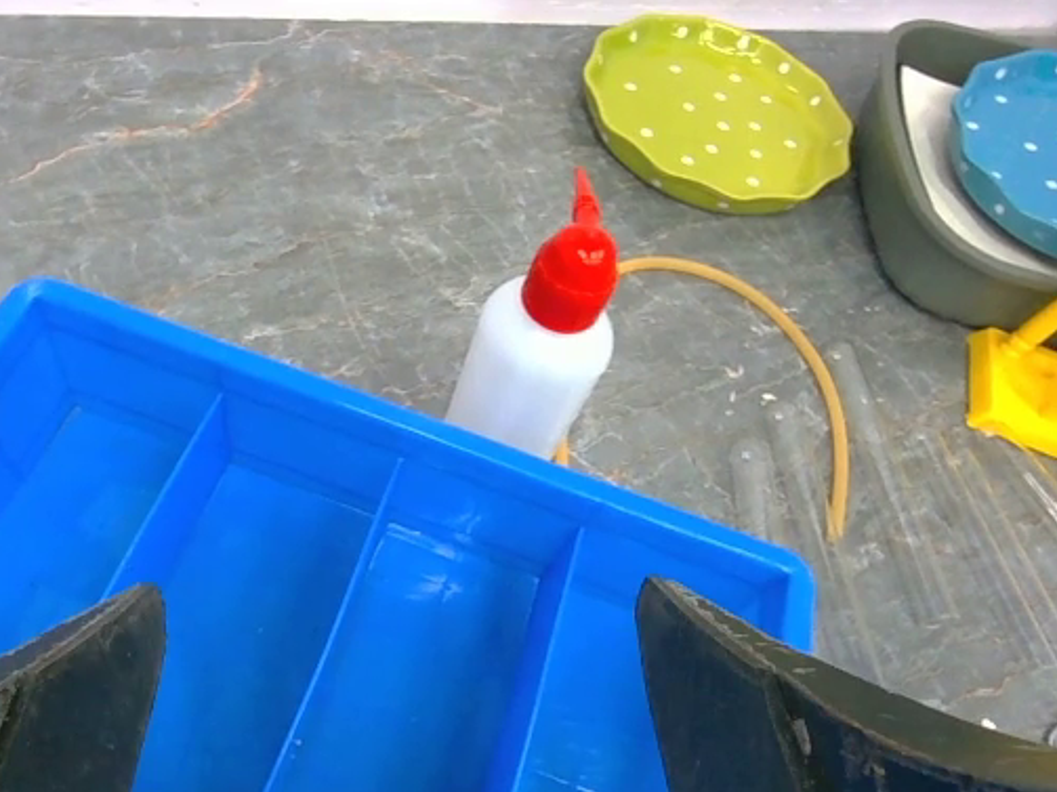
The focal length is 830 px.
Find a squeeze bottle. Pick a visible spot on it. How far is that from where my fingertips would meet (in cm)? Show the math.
Where the fingertips would meet: pixel (399, 604), depth ≈ 14.9 cm
Squeeze bottle: pixel (539, 351), depth ≈ 33.4 cm
Ahead = object depth − fingertip depth = 33.4 − 14.9 = 18.5 cm
Right of the fingertips ≈ 5.4 cm
Down from the fingertips ≈ -7.9 cm
Straight-line distance = √(ahead² + right² + down²) = √(18.5² + 5.4² + (-7.9)²) = 20.8 cm
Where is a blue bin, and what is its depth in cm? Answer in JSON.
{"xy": [400, 782], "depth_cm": 34.4}
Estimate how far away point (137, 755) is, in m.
0.135
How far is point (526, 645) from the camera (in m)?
0.375
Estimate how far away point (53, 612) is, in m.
0.355
